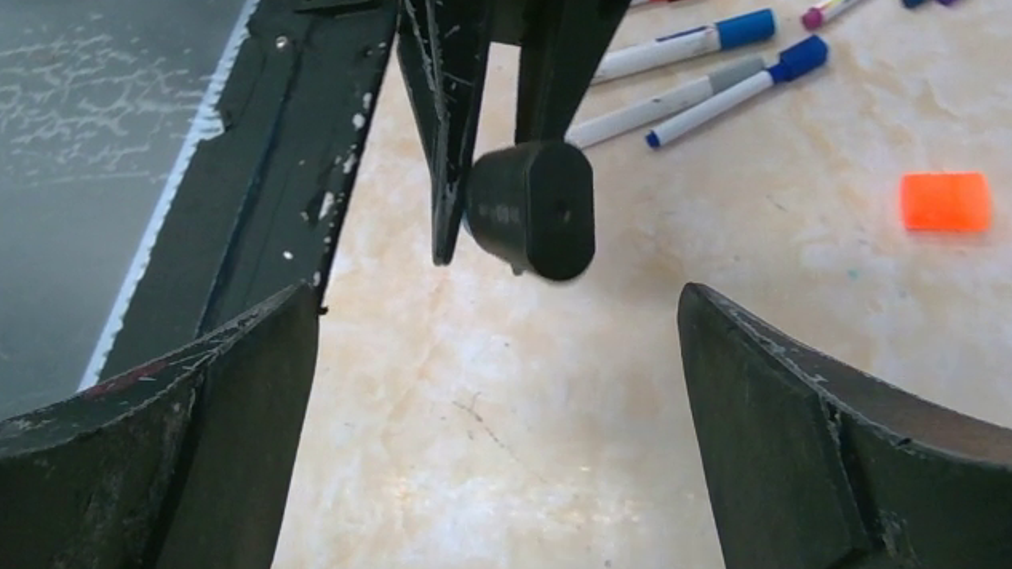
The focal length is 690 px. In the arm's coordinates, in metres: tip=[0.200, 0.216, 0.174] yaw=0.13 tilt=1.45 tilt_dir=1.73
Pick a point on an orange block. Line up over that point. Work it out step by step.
Orange block: at (945, 197)
Where the gripper would land: (594, 473)
Error right in the picture ≈ 0.161 m
Error up in the picture ≈ 0.102 m
Picture right, in the arm's axes = (cos(yaw), sin(yaw)) = (cos(0.13), sin(0.13)) = (0.992, 0.130)
Picture up, in the arm's axes = (-sin(yaw), cos(yaw)) = (-0.130, 0.992)
Move = error right × picture right + error up × picture up = 0.161 × (0.992, 0.130) + 0.102 × (-0.130, 0.992) = (0.146, 0.122) m
Goal = tip + move = (0.200, 0.216) + (0.146, 0.122) = (0.346, 0.338) m
Length of the move = √(0.146² + 0.122²) = 0.190 m
Already lined up (within 0.02 m)? 0.190 ≥ 0.02, so no
